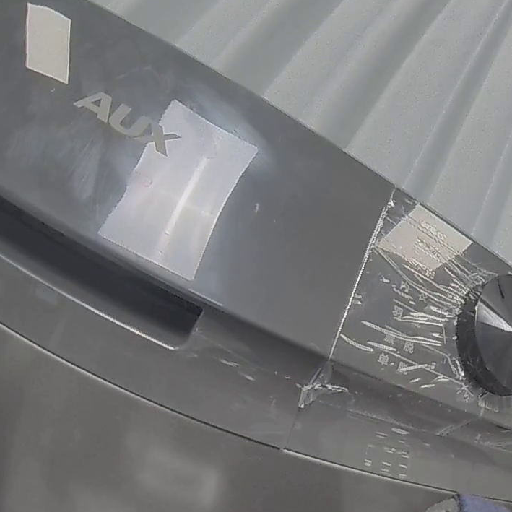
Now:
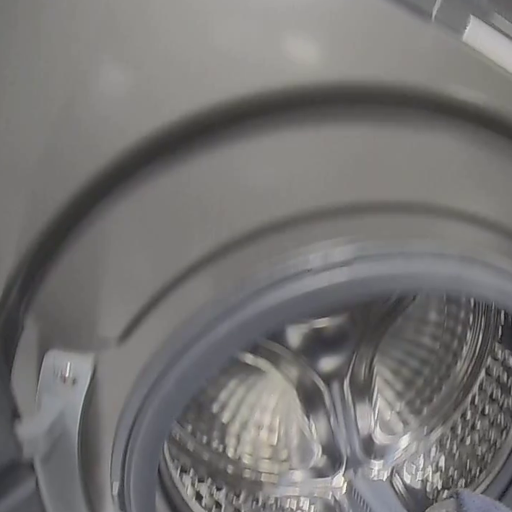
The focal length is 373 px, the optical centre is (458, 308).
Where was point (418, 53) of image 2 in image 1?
[270, 486]
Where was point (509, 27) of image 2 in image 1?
[381, 426]
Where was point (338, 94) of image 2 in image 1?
out of view
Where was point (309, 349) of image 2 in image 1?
out of view
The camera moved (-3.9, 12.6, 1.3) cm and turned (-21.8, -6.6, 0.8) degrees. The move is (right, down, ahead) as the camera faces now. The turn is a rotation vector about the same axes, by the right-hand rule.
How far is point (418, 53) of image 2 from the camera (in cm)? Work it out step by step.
Match in image 1: (270, 486)
Lens distortion: too large to triangulate
Depth: about 14.0 cm
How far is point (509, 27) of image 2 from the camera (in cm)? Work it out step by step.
Match in image 1: (381, 426)
Lens distortion: too large to triangulate
Depth: about 15.3 cm
